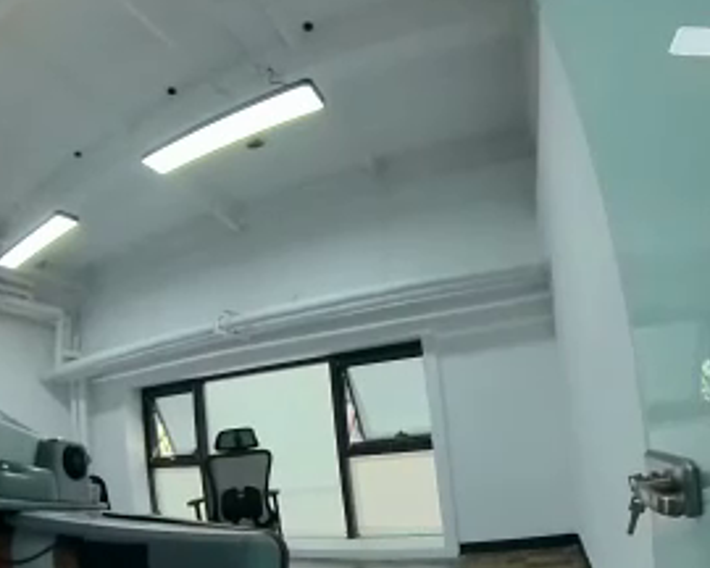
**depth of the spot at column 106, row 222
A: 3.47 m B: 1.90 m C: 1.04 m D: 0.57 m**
A

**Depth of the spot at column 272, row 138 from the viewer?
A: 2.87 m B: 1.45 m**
A

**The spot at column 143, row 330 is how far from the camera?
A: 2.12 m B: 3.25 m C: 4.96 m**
B

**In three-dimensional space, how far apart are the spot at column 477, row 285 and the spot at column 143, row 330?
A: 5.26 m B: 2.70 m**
B

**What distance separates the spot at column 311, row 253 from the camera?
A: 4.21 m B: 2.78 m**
B

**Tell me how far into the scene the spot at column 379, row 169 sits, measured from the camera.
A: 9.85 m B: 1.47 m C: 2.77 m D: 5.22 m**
C

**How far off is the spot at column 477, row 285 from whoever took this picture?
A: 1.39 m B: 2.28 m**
B

